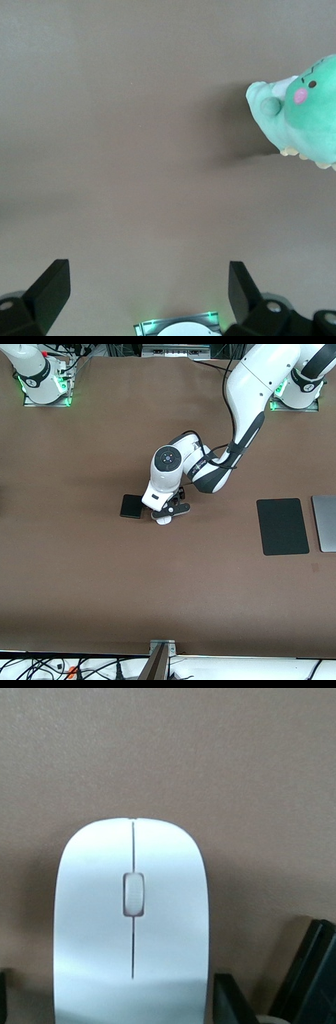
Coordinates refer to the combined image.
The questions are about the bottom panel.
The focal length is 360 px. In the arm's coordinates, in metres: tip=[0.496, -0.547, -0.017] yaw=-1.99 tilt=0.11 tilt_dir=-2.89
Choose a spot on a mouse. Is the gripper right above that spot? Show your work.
Mouse: at (131, 940)
Going straight down, the gripper lands at: (110, 982)
Gap right in the picture ~ 0.008 m
Gap up in the picture ~ 0.033 m
Picture right, in the arm's axes = (cos(yaw), sin(yaw)) = (cos(-1.99), sin(-1.99)) = (-0.407, -0.913)
Picture up, in the arm's axes = (-sin(yaw), cos(yaw)) = (0.913, -0.407)
Move = gap right * picture right + gap up * picture up = 0.008 * (-0.407, -0.913) + 0.033 * (0.913, -0.407) = (0.027, -0.021) m
Target = tip + move = (0.496, -0.547) + (0.027, -0.021) = (0.523, -0.568) m
Distance to move = sqrt(0.027**2 + (-0.021)**2) = 0.034 m
Lined up (within 0.02 m)? 0.034 >= 0.02, so no
